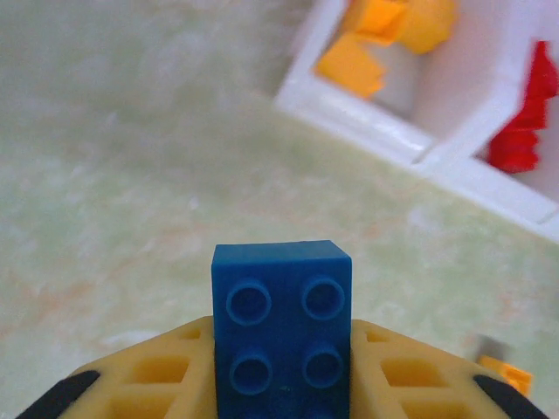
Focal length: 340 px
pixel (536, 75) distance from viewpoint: 0.255 meters
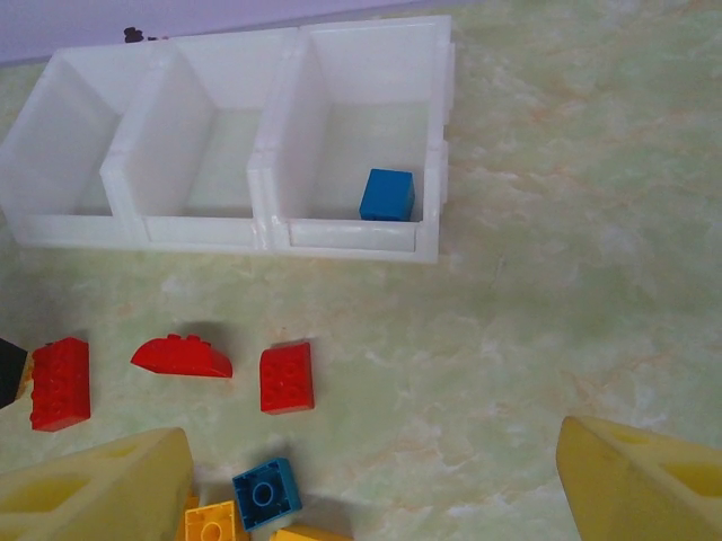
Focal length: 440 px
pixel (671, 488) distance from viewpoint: 0.061 meters
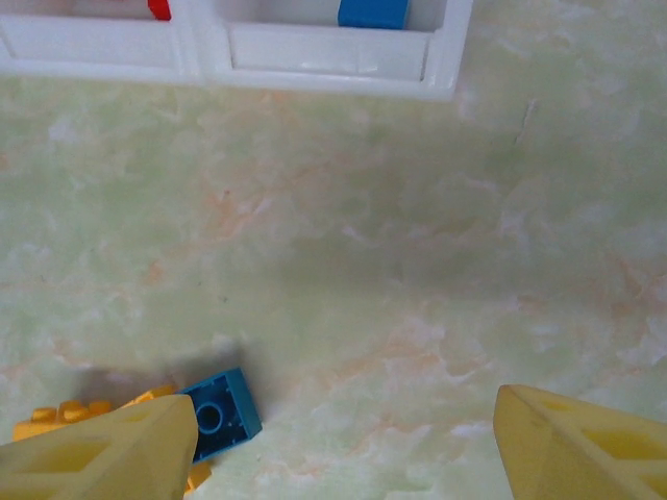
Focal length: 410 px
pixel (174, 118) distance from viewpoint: 0.232 meters
